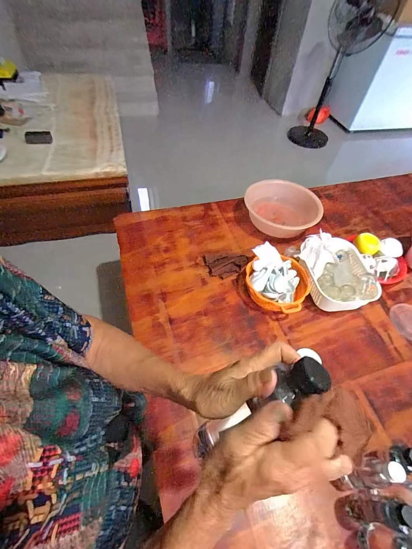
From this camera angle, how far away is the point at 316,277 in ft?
3.09

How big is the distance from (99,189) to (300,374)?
5.242ft

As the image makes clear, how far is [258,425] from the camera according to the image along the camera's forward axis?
212 millimetres

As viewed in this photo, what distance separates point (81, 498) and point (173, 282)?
743 mm

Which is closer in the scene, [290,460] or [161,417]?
[290,460]

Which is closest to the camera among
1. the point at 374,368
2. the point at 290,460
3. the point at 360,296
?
the point at 290,460

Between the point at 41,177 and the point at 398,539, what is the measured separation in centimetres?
185.9

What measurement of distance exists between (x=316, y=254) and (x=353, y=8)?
2.23m

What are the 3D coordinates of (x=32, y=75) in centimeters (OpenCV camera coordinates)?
(-136.1, -156.5, 211.3)

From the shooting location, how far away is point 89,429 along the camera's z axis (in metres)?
0.30

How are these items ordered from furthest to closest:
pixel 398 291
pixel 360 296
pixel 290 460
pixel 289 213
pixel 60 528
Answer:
1. pixel 289 213
2. pixel 398 291
3. pixel 360 296
4. pixel 60 528
5. pixel 290 460

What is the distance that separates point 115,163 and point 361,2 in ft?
7.07

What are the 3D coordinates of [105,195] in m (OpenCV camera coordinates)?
(-0.596, -0.465, 1.593)

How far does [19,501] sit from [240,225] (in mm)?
1115

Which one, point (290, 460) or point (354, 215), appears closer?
point (290, 460)

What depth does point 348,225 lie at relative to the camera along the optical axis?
1.23m

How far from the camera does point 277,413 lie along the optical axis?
210 mm

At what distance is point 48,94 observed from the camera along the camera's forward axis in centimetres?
189.6

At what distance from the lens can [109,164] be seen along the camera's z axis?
4.813 ft

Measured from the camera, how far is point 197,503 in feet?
0.73

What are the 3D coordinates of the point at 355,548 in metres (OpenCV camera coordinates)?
(0.310, 0.570, 0.560)

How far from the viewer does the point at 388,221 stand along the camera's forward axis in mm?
1287
